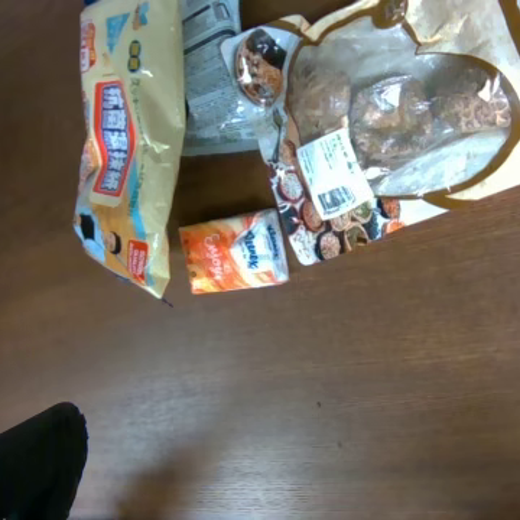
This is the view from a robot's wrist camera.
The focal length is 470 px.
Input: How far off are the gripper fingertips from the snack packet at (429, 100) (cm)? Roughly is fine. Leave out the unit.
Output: 22
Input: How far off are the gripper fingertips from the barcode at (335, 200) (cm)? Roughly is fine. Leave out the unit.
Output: 22
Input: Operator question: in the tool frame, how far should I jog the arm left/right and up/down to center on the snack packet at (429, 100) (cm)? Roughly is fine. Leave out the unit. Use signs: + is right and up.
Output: 7, 4
